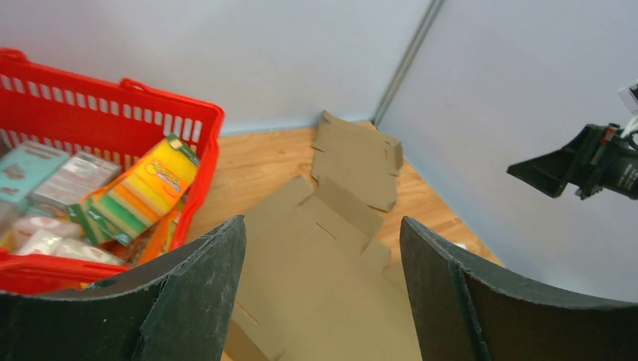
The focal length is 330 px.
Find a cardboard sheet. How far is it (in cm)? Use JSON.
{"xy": [360, 153], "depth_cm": 98.8}
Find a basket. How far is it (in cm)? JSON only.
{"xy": [67, 110], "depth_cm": 50.4}
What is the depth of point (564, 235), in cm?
78.4
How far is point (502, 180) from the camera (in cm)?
87.9
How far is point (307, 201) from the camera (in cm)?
78.2
